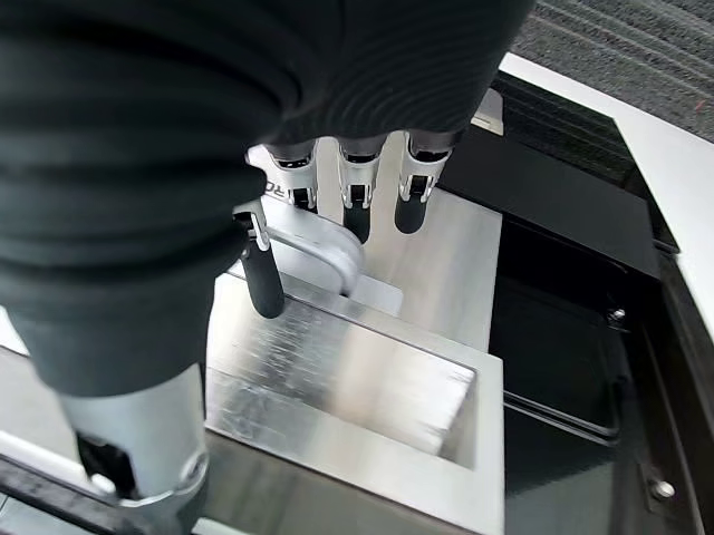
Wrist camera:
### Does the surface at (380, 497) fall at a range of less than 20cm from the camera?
yes

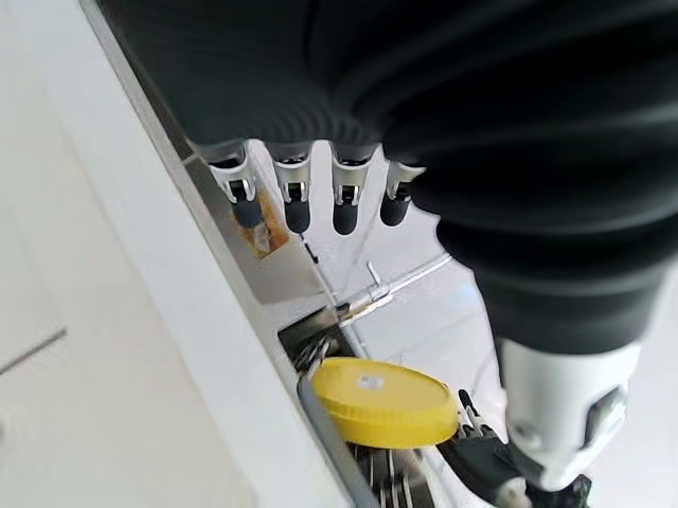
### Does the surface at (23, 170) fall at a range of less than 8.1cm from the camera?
no

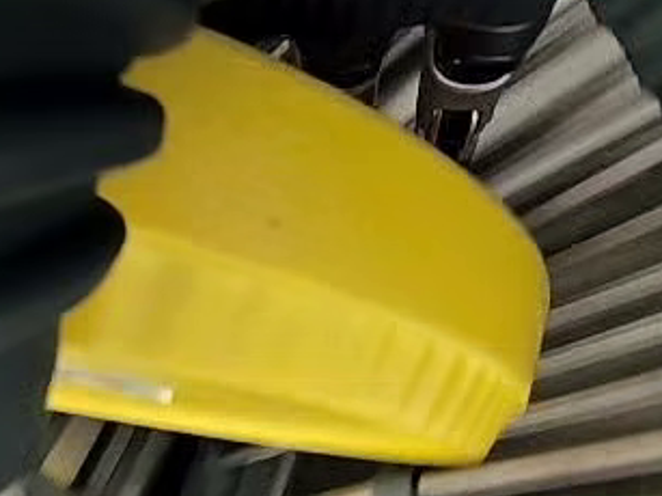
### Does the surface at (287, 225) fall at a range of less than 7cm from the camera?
no

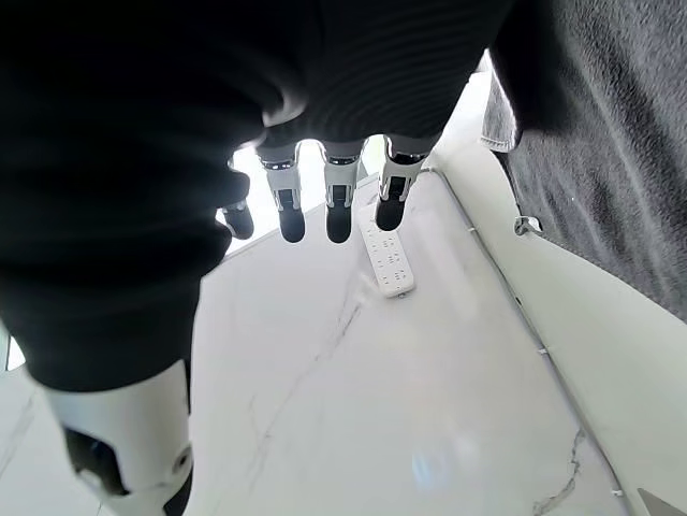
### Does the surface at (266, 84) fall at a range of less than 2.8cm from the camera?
no

